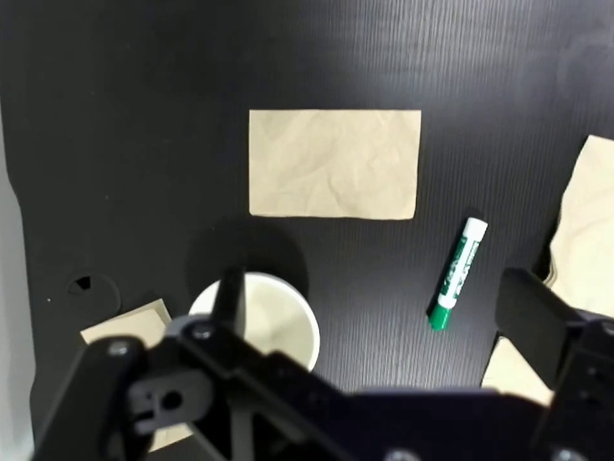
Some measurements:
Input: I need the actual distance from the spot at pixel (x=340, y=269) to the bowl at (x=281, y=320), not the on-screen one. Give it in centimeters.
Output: ~8.2 centimeters.
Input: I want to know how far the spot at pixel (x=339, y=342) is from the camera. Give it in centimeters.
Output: ~51.3 centimeters.
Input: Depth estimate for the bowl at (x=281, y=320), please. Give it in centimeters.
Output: ~49.5 centimeters.
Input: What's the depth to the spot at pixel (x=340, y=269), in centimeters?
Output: ~49.3 centimeters.
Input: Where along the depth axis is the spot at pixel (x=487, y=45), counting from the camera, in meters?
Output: ~0.440 meters.
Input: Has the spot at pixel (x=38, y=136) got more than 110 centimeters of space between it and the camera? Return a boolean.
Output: False
